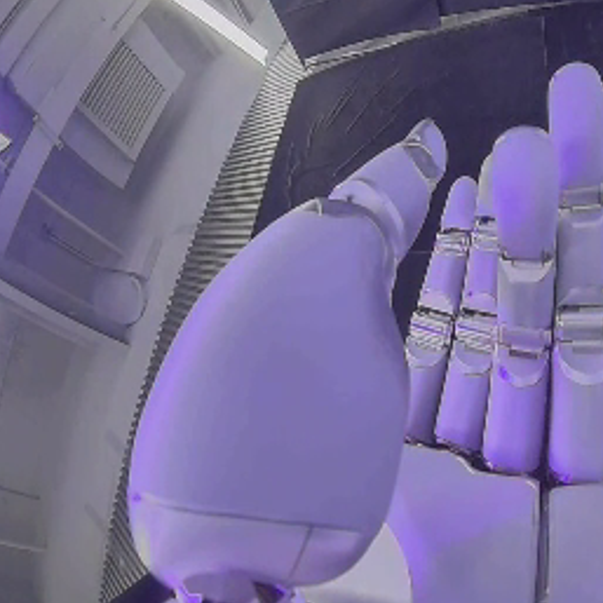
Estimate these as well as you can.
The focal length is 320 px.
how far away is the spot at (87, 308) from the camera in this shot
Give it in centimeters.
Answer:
145.0 cm
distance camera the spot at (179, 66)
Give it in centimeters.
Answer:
164.7 cm
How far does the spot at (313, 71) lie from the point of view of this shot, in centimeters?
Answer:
133.3 cm
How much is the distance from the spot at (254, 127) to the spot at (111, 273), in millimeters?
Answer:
929 mm
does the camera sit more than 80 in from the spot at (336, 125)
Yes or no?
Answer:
no
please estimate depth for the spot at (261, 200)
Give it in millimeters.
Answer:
1241 mm
